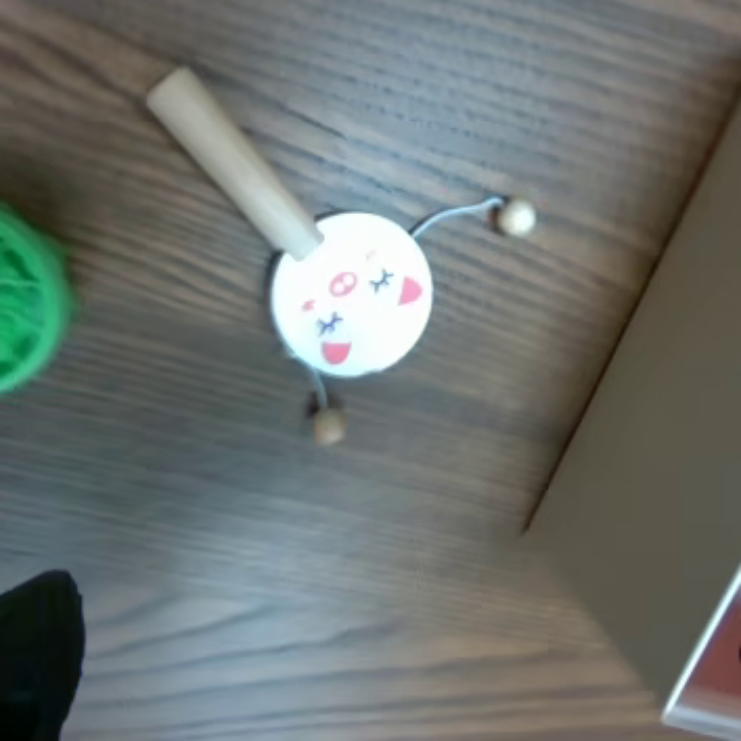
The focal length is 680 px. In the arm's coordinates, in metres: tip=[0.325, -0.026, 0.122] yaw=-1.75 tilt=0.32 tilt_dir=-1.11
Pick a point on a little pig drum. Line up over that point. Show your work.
Little pig drum: at (352, 296)
Going straight down, the gripper lands at: (306, 365)
Gap right in the image ≈ 0.013 m
Gap up in the image ≈ 0.024 m
Image right, in the arm's axes = (cos(yaw), sin(yaw)) = (cos(-1.75), sin(-1.75)) = (-0.178, -0.984)
Image up, in the arm's axes = (-sin(yaw), cos(yaw)) = (0.984, -0.178)
Move = gap right × image right + gap up × image up = 0.013 × (-0.178, -0.984) + 0.024 × (0.984, -0.178) = (0.021, -0.017) m
New position = tip + move = (0.325, -0.026) + (0.021, -0.017) = (0.346, -0.043) m
Length of the move = √(0.021² + (-0.017)²) = 0.027 m
Lined up already (within 0.02 m)? 0.027 ≥ 0.02, so no
